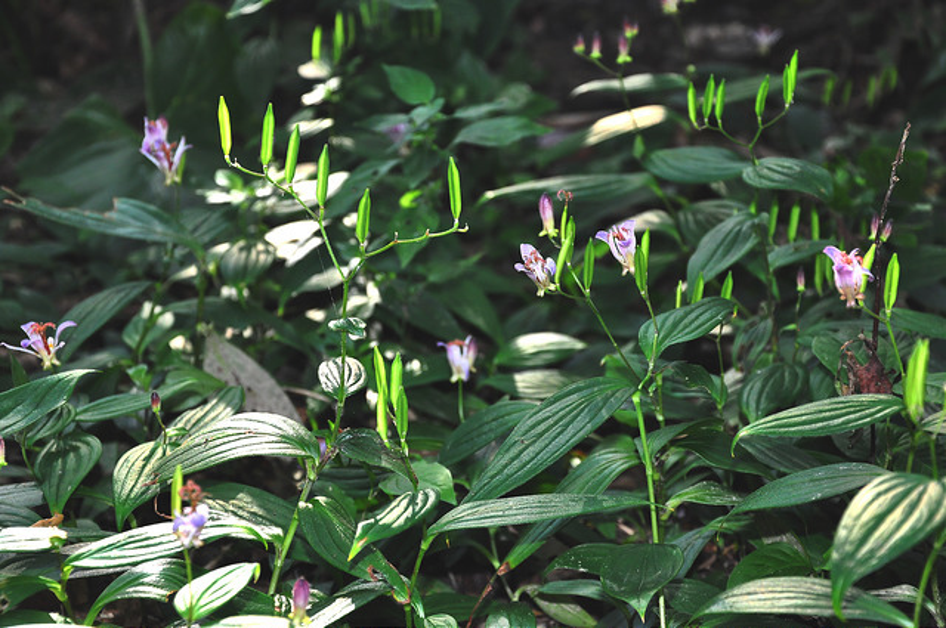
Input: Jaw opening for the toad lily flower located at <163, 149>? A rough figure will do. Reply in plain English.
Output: 2 centimetres, roughly.
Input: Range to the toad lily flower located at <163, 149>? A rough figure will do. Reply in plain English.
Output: 67 centimetres.
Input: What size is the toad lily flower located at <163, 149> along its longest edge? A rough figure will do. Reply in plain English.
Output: That's around 4 centimetres.
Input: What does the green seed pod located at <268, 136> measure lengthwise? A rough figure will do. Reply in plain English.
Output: Approximately 3 centimetres.
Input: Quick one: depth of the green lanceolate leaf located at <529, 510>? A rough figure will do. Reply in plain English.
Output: Its depth is about 52 centimetres.
